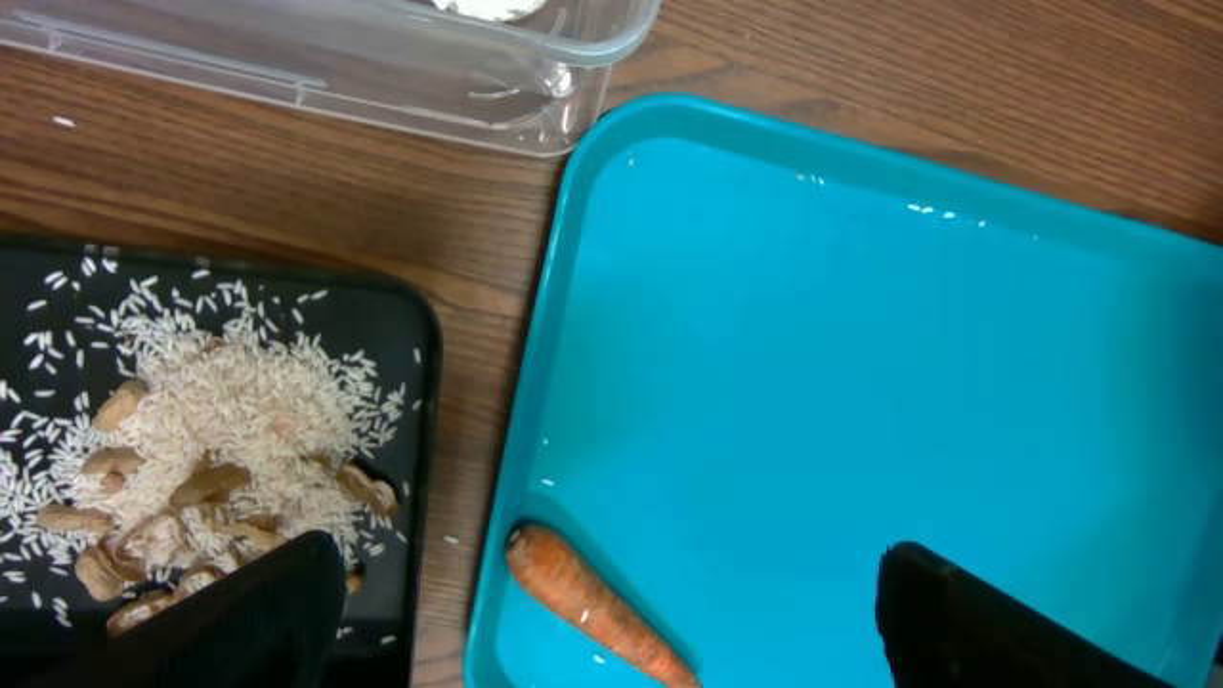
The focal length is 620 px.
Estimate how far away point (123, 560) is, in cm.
25.1
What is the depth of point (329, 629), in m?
0.093
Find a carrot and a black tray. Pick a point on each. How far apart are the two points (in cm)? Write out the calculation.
Carrot: pixel (558, 580), depth ≈ 26.4 cm
Black tray: pixel (371, 316), depth ≈ 25.8 cm
Difference in the image plane ≈ 13.6 cm
Depth difference = 26.4 − 25.8 = 0.6 cm
Total distance = √(difference in the image plane² + depth difference²) = √(13.6² + 0.6²) = 13.6 cm
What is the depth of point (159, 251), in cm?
24.2
